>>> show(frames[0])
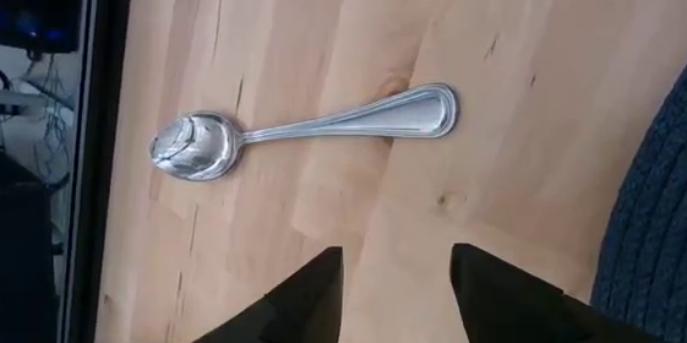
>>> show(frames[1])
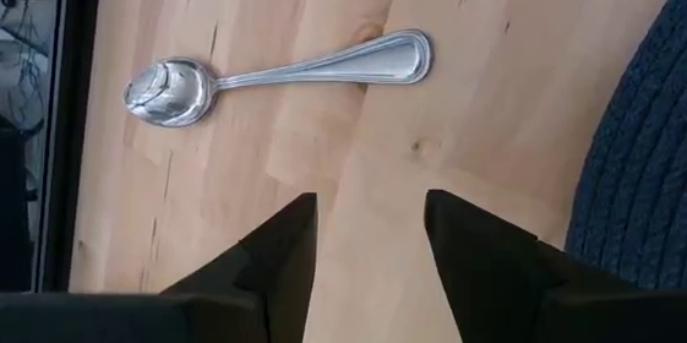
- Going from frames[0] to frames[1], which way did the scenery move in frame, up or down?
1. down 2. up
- 2.
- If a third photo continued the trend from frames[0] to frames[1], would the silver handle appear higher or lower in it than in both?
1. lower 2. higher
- 2.
